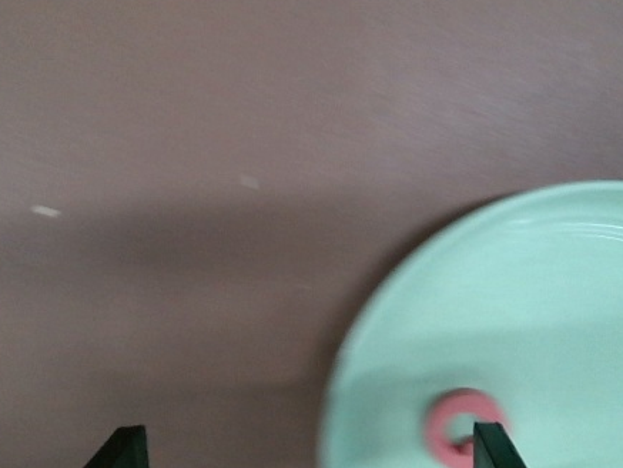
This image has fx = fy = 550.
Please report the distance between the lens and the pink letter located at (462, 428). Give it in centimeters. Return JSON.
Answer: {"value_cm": 21.4}
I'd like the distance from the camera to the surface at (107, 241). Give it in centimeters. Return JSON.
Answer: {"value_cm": 22.0}
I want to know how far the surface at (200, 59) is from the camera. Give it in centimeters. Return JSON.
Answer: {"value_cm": 21.0}
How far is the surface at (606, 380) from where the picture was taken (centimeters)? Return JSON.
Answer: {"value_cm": 20.9}
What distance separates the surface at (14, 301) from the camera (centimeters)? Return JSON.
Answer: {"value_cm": 22.5}
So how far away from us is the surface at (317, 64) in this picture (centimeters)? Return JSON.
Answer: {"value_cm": 20.7}
